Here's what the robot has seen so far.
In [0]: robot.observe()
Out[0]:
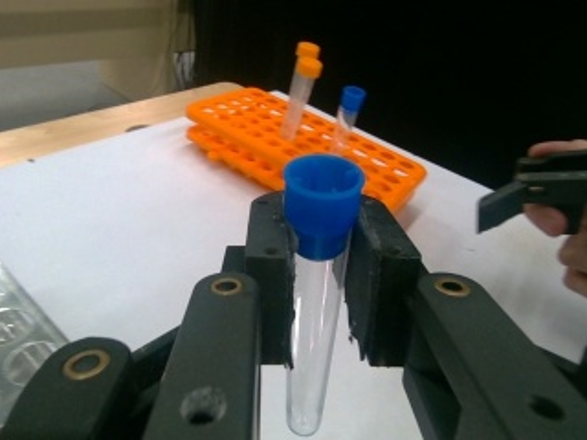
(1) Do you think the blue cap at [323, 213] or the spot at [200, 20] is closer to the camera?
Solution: blue cap at [323, 213]
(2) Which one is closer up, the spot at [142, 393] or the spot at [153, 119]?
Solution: spot at [142, 393]
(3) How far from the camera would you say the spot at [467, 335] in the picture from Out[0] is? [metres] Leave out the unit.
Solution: 0.061
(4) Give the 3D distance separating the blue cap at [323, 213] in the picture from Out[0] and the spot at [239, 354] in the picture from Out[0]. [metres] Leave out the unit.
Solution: 0.041
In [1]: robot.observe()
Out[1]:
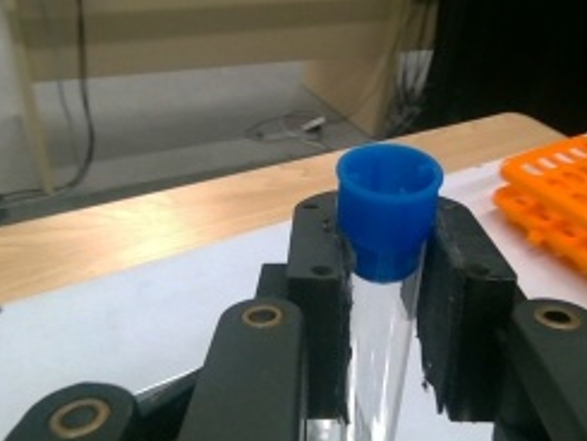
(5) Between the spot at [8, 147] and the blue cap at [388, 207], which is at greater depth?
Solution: spot at [8, 147]
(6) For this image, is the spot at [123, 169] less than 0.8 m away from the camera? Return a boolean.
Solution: false
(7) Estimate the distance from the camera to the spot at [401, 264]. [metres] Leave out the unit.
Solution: 0.093
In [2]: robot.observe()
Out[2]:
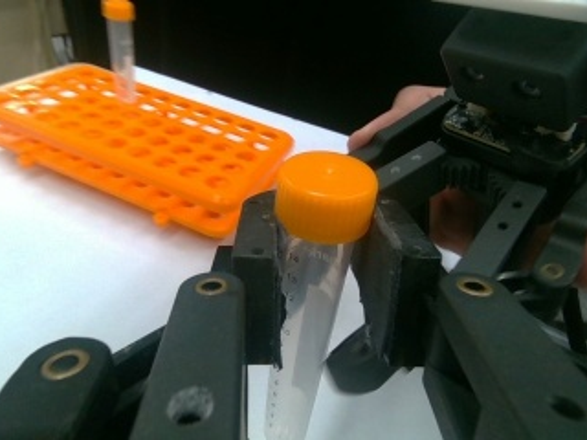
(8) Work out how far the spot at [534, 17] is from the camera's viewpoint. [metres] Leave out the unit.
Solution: 0.116
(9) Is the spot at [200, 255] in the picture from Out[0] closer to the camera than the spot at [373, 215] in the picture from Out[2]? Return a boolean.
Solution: false
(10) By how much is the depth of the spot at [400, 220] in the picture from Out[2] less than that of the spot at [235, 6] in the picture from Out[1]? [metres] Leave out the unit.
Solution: 1.399
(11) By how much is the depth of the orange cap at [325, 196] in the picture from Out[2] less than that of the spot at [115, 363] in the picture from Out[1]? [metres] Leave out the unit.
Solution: 0.182
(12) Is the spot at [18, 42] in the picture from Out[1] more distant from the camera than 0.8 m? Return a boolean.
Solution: true
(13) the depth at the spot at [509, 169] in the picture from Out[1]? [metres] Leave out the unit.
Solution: 0.385
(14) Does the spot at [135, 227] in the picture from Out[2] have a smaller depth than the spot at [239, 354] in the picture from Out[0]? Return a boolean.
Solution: false
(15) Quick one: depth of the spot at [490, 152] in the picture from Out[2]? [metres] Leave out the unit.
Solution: 0.138
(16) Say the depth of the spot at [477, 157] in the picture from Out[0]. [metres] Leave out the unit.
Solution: 1.018
